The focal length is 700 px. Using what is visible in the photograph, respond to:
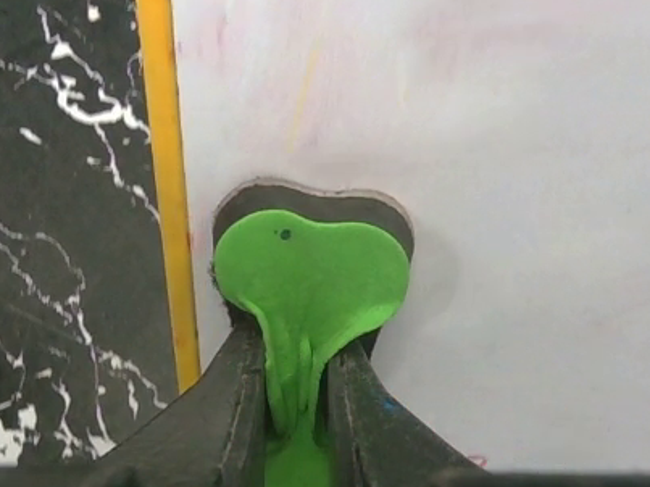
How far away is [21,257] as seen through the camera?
250mm

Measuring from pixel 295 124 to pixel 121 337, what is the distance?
13.7 centimetres

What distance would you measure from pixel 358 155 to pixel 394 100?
0.48 inches

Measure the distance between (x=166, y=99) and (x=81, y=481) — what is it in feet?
0.346

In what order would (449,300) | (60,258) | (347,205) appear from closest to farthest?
1. (347,205)
2. (449,300)
3. (60,258)

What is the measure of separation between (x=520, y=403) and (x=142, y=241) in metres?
0.149

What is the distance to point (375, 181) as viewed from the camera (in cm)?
13.2

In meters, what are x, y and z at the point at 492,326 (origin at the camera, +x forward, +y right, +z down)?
(0.149, 0.036, 0.018)

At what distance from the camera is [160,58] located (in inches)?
5.05

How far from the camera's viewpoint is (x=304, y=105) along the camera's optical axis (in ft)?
0.425

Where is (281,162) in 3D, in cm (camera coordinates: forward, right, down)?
(13.5, -0.8, -1.6)

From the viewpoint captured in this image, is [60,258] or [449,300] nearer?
[449,300]

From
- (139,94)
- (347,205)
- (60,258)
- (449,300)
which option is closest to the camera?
(347,205)

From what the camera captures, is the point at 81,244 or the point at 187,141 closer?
the point at 187,141

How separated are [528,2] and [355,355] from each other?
0.065 metres

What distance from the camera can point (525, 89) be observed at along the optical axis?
4.77 inches

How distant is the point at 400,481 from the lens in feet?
0.238

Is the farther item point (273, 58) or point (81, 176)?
point (81, 176)

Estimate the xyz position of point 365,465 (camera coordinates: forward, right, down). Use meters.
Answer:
(0.077, 0.004, 0.025)

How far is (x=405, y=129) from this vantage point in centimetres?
12.7

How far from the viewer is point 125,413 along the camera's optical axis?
0.230 m

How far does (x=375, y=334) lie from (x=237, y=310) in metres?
0.027

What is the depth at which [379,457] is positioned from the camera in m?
0.080
